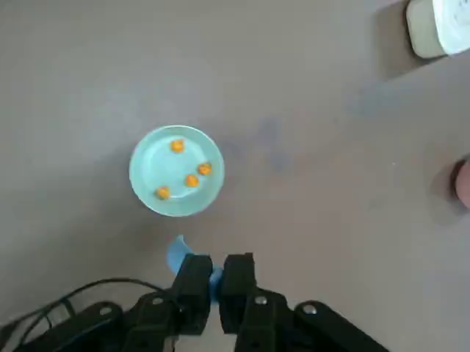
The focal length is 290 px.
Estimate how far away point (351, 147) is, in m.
0.504
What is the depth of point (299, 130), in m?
0.467
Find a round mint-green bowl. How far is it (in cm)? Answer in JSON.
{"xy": [176, 170], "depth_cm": 41.0}
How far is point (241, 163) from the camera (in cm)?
44.3
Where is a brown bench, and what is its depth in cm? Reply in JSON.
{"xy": [308, 111], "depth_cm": 46.7}
